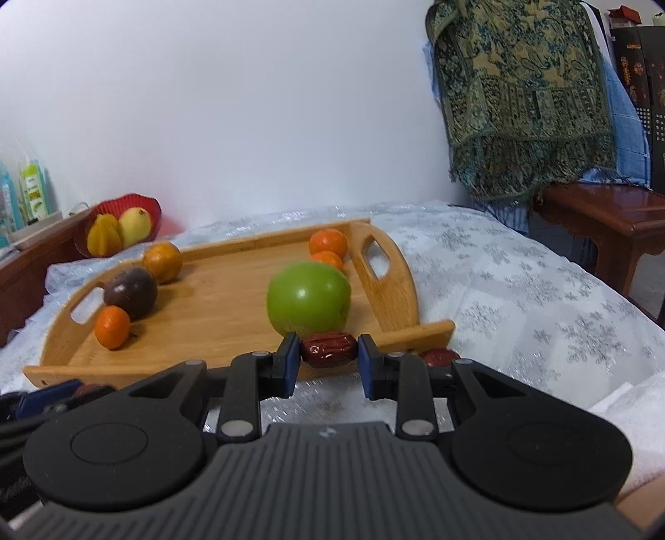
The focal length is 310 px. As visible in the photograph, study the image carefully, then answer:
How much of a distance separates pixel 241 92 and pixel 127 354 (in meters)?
0.632

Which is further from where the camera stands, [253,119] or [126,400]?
[253,119]

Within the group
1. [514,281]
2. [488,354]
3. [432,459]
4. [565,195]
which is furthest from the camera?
[565,195]

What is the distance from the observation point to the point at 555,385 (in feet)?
0.528

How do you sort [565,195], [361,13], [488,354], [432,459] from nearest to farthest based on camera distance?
[432,459] < [488,354] < [565,195] < [361,13]

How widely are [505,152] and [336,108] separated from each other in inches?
15.89

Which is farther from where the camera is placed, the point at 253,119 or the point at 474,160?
the point at 253,119

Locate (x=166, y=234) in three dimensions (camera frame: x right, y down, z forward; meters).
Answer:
(-0.435, -0.082, 0.742)

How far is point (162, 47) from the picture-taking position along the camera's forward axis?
0.549 meters

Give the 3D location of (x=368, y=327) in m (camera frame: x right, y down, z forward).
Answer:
(0.030, 0.048, 0.236)

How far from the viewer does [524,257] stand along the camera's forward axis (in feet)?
1.091

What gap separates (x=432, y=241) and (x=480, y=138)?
337 mm

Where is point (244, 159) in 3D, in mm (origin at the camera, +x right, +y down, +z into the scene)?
(-205, -254, 693)

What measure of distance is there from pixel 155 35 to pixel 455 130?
0.800 m

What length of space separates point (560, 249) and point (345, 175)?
650 millimetres

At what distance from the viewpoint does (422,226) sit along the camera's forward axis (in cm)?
46.7

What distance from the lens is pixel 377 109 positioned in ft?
2.200

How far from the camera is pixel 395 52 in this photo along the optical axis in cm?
61.3

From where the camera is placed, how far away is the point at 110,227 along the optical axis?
19.42 inches

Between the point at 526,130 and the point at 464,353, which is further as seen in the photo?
the point at 526,130

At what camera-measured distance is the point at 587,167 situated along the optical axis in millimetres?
576

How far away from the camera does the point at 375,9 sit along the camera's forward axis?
56.3cm

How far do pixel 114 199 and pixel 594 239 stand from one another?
42.44 inches
